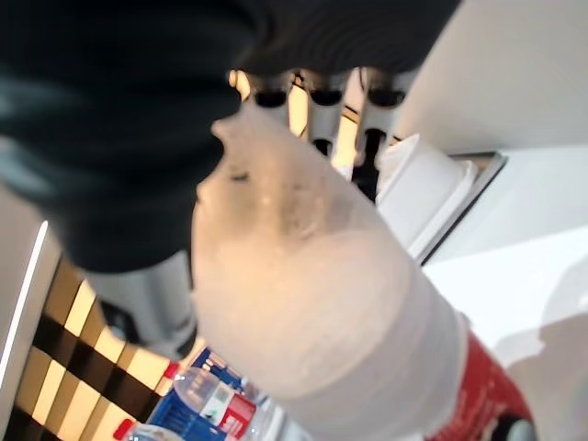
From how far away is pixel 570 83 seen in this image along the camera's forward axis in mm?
184

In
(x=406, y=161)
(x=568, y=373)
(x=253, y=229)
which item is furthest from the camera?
(x=406, y=161)

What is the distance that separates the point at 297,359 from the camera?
0.093 metres

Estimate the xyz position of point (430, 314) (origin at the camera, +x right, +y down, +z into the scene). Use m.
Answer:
(0.050, 0.027, 0.098)

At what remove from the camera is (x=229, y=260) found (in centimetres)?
9.0

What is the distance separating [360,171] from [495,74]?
0.573 ft

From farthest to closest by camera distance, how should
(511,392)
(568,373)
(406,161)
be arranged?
(406,161)
(568,373)
(511,392)

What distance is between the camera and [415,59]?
8.7cm

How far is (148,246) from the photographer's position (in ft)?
0.200

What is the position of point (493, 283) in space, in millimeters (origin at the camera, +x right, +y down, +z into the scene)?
(169, 38, 232)

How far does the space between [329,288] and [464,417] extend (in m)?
0.073

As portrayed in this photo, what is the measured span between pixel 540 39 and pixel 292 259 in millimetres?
206

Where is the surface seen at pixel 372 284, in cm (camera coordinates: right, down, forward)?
(2.9, 1.5, 9.1)

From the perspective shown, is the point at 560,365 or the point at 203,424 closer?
the point at 560,365

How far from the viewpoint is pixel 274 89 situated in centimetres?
11.9

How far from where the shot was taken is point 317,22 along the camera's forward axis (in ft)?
0.207

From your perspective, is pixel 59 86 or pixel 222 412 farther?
pixel 222 412

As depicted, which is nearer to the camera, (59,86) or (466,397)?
(59,86)

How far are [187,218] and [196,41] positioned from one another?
33 mm

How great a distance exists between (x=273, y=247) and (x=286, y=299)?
17 mm

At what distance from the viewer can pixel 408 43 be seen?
3.06 inches

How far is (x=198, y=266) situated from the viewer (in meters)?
0.091

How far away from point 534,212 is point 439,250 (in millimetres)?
119
